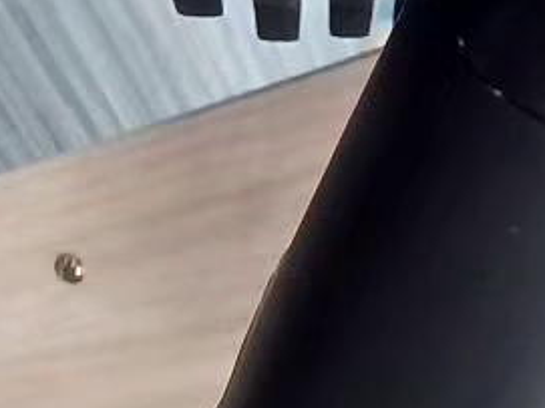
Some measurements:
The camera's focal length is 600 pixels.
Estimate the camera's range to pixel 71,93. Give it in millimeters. 1089 mm
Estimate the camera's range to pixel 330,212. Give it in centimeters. 6.4 cm
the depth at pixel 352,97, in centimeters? 13.0 cm
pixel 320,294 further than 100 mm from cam no
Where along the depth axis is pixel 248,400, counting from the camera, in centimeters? 7.5 cm
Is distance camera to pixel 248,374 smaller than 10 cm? yes
